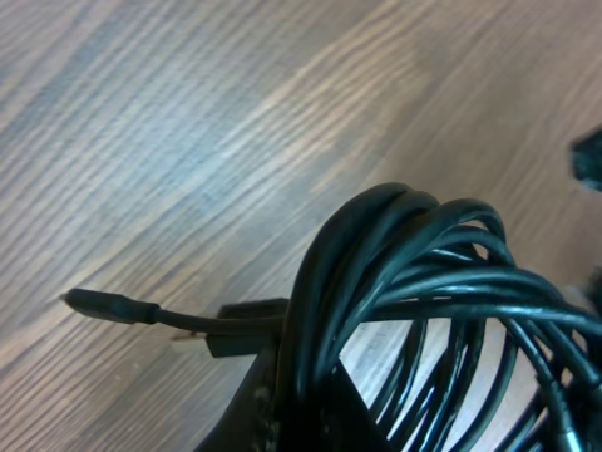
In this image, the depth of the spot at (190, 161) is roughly 275 millimeters.
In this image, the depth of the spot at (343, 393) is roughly 71 millimeters.
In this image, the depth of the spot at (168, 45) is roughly 273 millimeters.
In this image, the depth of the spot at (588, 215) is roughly 354 millimeters.
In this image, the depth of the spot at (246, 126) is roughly 284 millimeters.
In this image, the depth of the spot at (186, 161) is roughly 274 millimeters.
